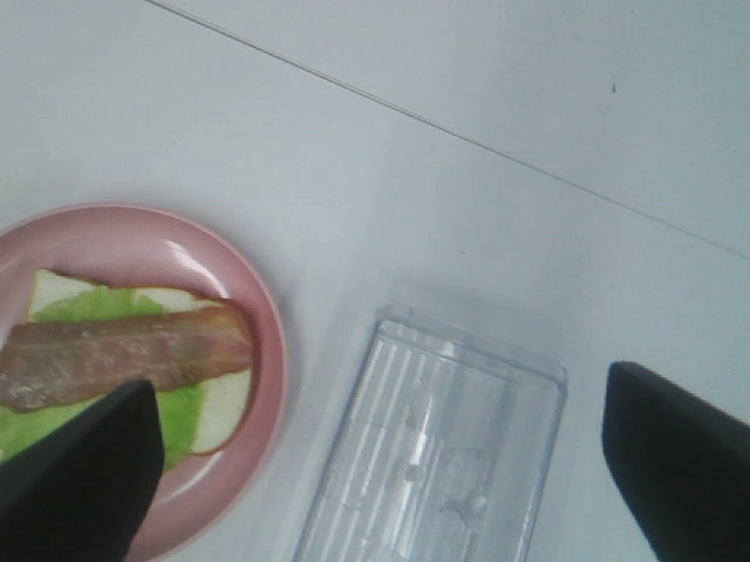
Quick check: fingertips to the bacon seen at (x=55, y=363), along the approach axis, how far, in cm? 19
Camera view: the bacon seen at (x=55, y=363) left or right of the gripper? left
